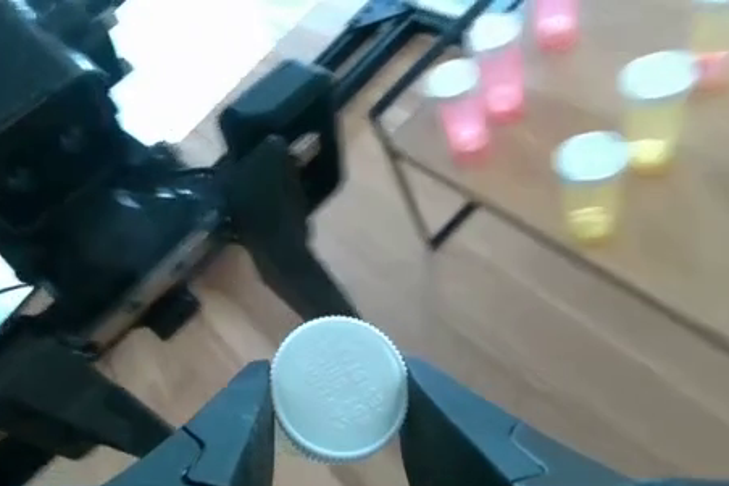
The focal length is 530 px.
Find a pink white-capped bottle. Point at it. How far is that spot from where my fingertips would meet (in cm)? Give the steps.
Where the fingertips would meet: at (340, 381), depth: about 10.9 cm
Pink white-capped bottle: at (452, 79), depth: about 28.4 cm
Ahead = object depth - fingertip depth = 28.4 - 10.9 = 17.5 cm
Right of the fingertips: about 7.8 cm
Down from the fingertips: about -13.4 cm
Total distance = sqrt(ahead^2 + right^2 + down^2) = sqrt(17.5^2 + 7.8^2 + (-13.4)^2) = 23.4 cm
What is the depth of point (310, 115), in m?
0.19
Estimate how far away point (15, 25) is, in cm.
13.5
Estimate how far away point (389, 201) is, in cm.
52.7
